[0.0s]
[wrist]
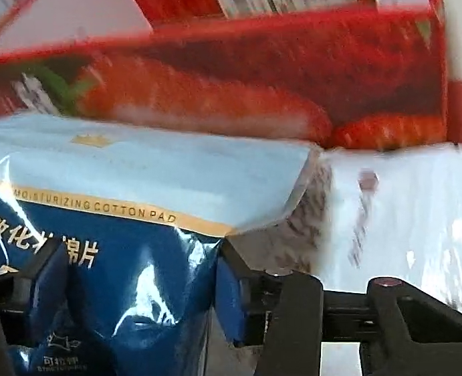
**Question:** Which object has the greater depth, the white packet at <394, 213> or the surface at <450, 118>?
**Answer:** the surface at <450, 118>

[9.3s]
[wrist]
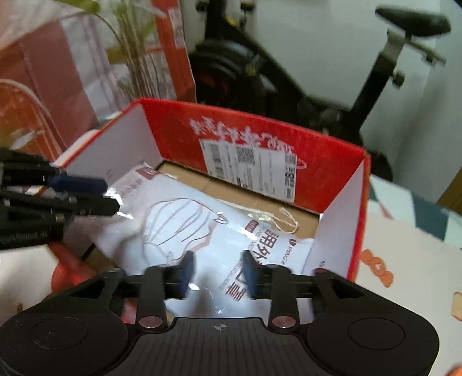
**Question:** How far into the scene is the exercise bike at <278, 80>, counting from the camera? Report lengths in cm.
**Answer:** 73.7 cm

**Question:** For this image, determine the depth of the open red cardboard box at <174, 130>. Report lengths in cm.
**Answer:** 30.6 cm

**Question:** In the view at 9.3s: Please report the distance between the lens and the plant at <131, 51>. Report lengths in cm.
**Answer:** 50.1 cm

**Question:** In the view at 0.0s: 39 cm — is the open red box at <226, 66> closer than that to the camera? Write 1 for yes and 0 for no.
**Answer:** 1

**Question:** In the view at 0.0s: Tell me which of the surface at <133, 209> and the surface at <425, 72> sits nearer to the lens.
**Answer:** the surface at <133, 209>

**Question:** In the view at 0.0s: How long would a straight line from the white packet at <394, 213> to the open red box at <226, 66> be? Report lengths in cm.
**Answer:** 10.8 cm

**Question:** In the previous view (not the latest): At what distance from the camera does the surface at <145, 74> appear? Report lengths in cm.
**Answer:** 26.2 cm

